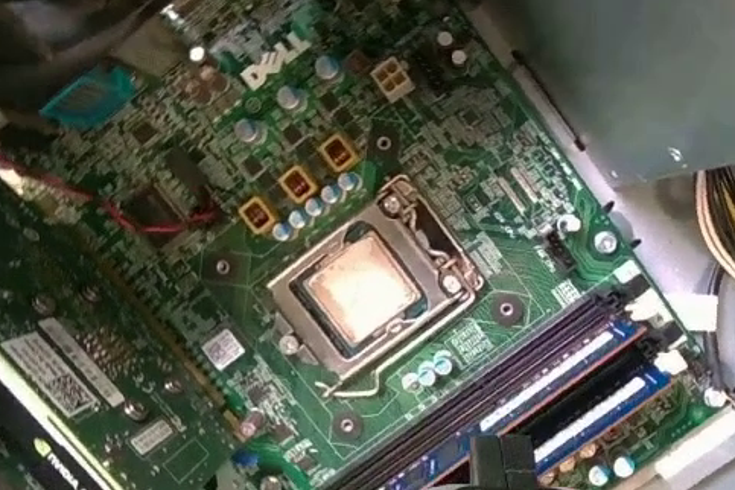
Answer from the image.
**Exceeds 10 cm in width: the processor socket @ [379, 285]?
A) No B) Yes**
A

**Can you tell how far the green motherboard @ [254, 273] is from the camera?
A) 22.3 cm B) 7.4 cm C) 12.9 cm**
A

